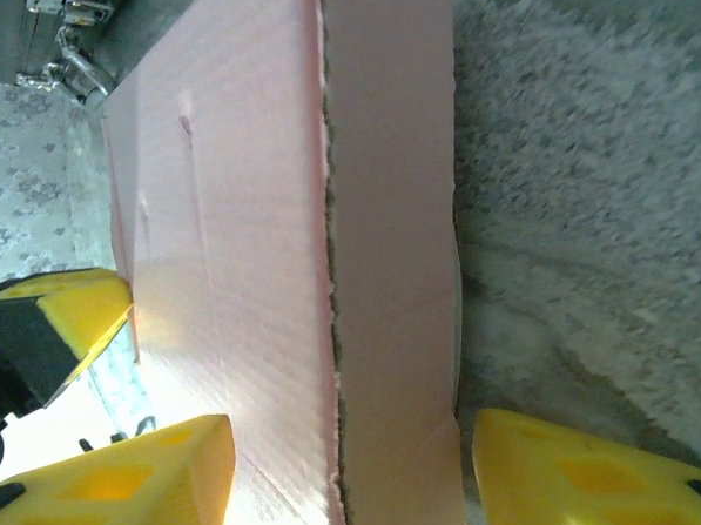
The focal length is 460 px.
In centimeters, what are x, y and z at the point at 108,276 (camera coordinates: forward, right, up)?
(23.7, -12.6, -0.7)

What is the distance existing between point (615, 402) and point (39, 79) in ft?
1.58

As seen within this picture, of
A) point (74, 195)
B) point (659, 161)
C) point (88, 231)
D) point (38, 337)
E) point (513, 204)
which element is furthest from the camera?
point (74, 195)

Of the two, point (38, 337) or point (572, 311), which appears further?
point (38, 337)

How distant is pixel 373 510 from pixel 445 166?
0.07 m

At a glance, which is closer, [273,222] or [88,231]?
[273,222]

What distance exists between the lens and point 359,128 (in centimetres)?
7.7

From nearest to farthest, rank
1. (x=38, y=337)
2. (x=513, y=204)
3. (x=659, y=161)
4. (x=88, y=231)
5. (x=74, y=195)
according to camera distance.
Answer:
(x=659, y=161)
(x=513, y=204)
(x=38, y=337)
(x=88, y=231)
(x=74, y=195)

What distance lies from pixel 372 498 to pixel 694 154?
80mm

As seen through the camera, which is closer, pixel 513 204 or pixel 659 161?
pixel 659 161

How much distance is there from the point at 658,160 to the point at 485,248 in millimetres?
35

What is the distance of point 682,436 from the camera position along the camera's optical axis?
71 mm

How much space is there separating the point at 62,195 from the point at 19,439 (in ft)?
1.22

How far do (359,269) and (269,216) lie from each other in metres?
0.02

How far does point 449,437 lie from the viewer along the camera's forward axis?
0.10m

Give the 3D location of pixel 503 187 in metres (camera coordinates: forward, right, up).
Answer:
(0.091, 0.030, 0.015)

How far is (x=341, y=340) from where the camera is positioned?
0.263 ft

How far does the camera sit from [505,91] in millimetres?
87

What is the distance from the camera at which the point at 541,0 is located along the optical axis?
0.08 m

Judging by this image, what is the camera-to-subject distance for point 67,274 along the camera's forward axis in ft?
0.82

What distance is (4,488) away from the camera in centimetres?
6.4

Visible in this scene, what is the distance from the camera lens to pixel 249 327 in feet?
0.36

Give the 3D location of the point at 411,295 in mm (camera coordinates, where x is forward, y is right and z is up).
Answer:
(87, 12, -6)
